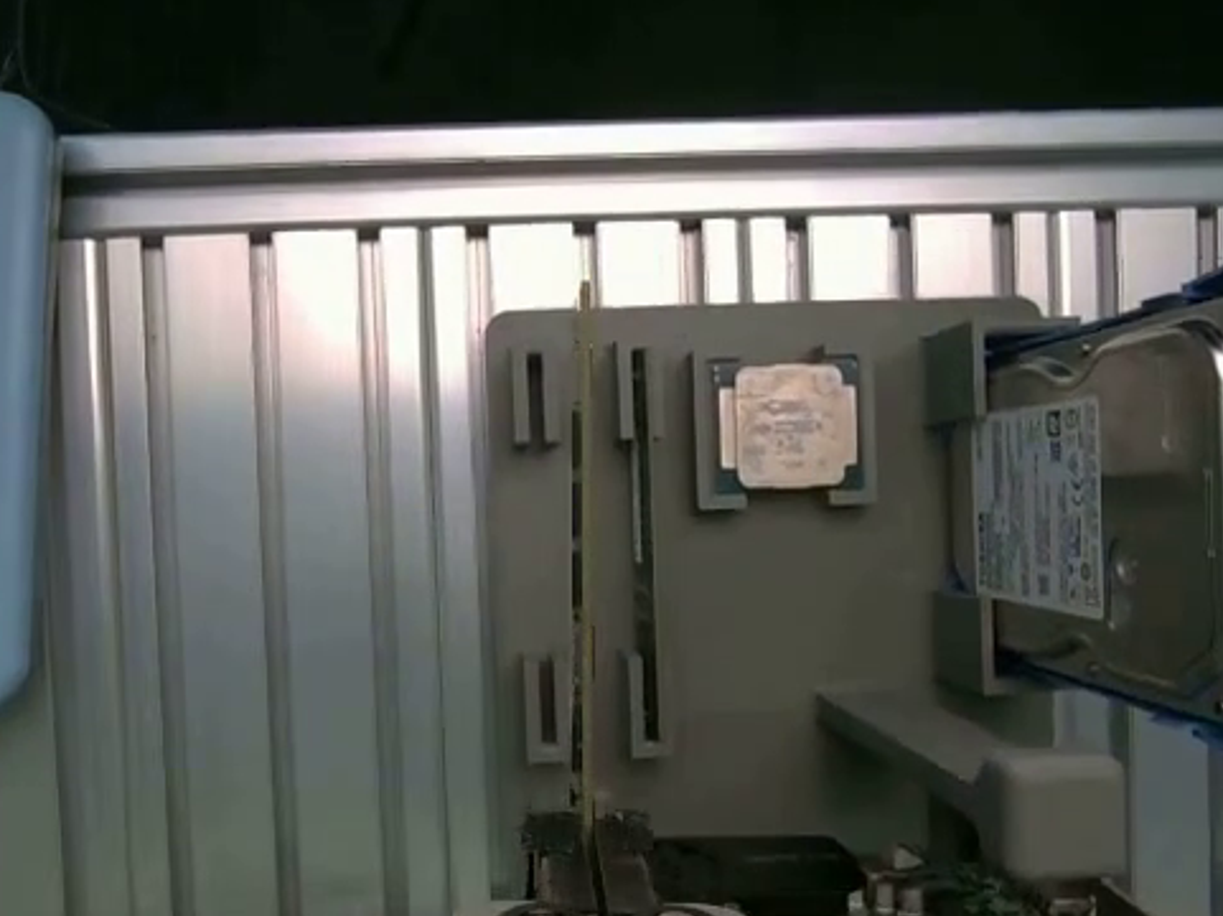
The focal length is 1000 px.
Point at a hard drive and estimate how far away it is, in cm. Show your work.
Pixel: (1145, 540)
Opposite edges: (1139, 311), (1149, 706)
Size in pixels = sqrt((1149 - 1139)**2 + (706 - 311)**2) = 395 px
Actual size ~ 10.3 cm
Distance from the camera = focal length * actual size / size in pixels = 1000 * 10.3 / 395 = 26.1 cm
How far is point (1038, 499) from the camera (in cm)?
30.0
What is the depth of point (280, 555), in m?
0.369
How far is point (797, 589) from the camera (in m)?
0.365
